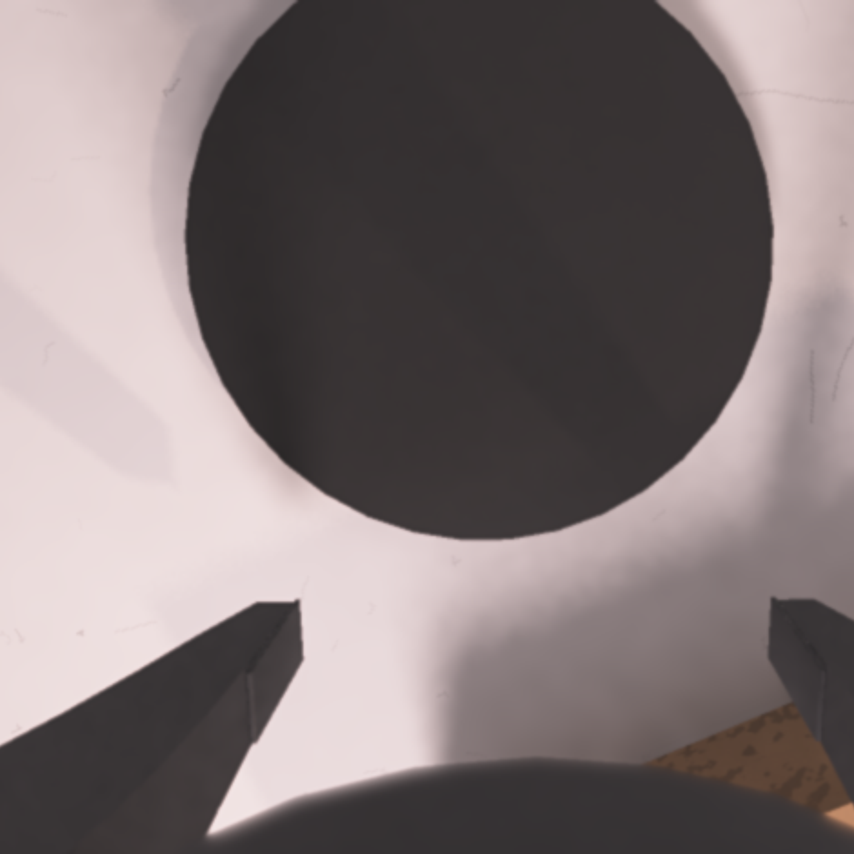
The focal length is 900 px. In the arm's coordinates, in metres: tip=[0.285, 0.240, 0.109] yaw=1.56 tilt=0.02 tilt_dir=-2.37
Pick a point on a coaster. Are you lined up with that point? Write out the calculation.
Coaster: at (478, 255)
Spot straight below the gripper: (536, 595)
Offset right in the picture ≈ -0.009 m
Offset up in the picture ≈ 0.058 m
Picture right, in the arm's axes = (cos(yaw), sin(yaw)) = (cos(1.56), sin(1.56)) = (0.011, 1.000)
Picture up, in the arm's axes = (-sin(yaw), cos(yaw)) = (-1.000, 0.011)
Move = offset right · picture right + offset up · picture up = -0.009 · (0.011, 1.000) + 0.058 · (-1.000, 0.011) = (-0.058, -0.008) m
Target = tip + move = (0.285, 0.240) + (-0.058, -0.008) = (0.227, 0.232) m
Distance to move = √((-0.058)² + (-0.008)²) = 0.059 m
Lined up (within 0.02 m)? 0.059 ≥ 0.02, so no
